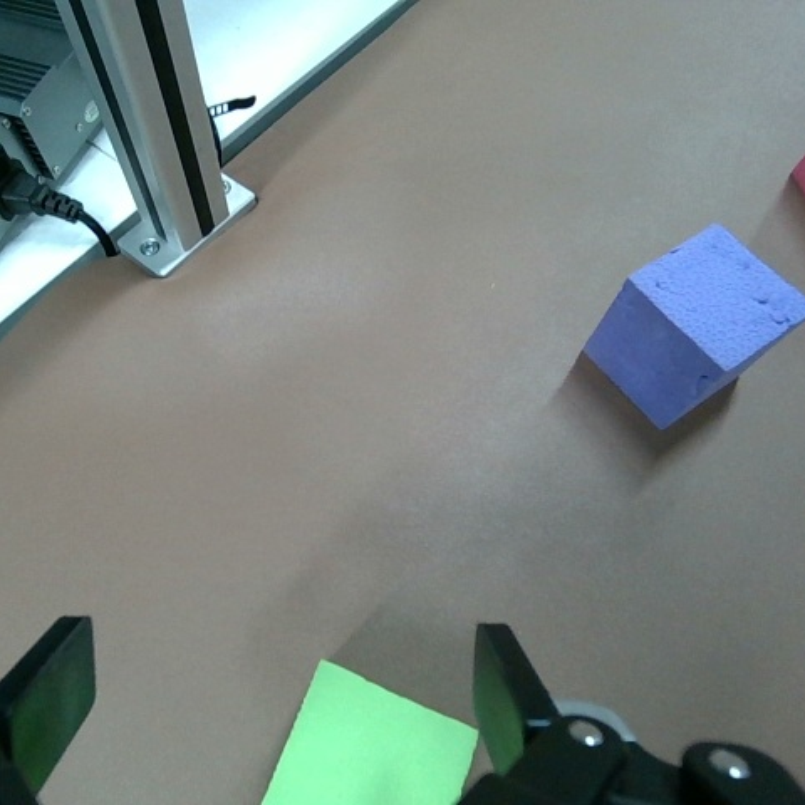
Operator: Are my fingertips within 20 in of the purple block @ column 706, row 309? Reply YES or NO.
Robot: YES.
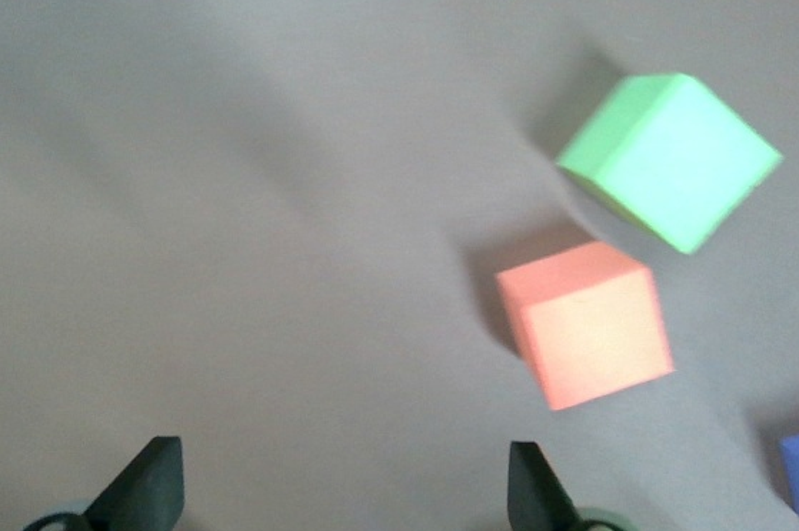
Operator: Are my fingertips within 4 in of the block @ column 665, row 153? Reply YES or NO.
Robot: NO.
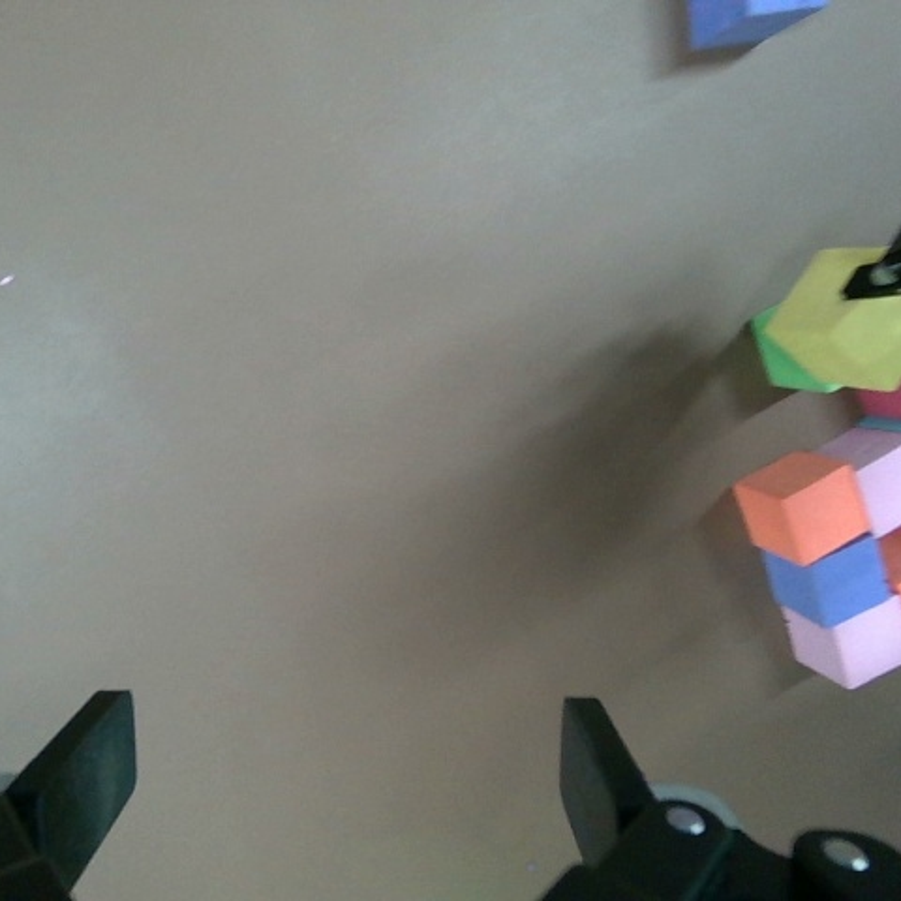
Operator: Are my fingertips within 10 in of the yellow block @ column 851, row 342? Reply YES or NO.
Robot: NO.
